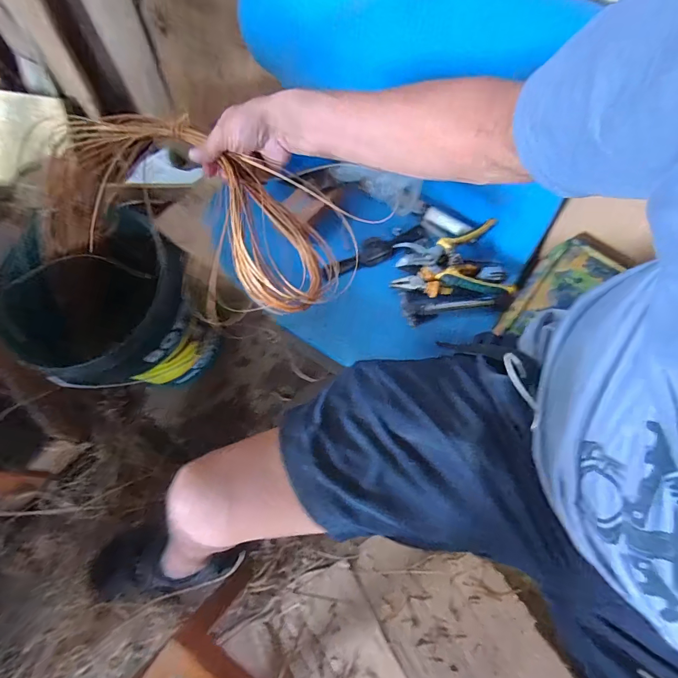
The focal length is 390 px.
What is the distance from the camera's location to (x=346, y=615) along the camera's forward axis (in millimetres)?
727

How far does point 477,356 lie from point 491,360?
0.051ft

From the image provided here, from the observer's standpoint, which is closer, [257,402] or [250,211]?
[250,211]

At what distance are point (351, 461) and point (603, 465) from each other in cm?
20.9

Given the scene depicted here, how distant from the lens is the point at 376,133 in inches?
15.35

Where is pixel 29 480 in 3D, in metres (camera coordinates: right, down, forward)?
(-0.611, 0.279, 0.769)

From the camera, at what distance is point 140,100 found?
3.602 feet

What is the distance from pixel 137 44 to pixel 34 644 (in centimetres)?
130.5

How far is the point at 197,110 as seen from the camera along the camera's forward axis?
1.023m

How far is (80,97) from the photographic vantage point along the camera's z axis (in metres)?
1.045

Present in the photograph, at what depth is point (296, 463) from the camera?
0.380 m

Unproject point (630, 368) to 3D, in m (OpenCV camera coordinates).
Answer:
(0.209, 0.021, 0.280)

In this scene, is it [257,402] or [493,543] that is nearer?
[493,543]

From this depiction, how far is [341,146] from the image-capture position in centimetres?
41.9

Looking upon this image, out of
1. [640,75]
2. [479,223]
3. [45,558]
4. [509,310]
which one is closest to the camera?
[640,75]

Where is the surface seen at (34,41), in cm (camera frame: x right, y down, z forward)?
(-78.2, -76.6, 100.2)

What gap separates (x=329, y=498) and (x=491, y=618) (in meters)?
0.588

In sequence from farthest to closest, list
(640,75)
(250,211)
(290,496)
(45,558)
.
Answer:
(45,558)
(250,211)
(290,496)
(640,75)

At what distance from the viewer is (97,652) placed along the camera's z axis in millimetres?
719

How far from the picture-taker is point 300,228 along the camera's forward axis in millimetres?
497

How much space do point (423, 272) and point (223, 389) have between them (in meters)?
0.531

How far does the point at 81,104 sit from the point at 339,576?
4.387ft

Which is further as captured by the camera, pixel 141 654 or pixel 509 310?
pixel 141 654
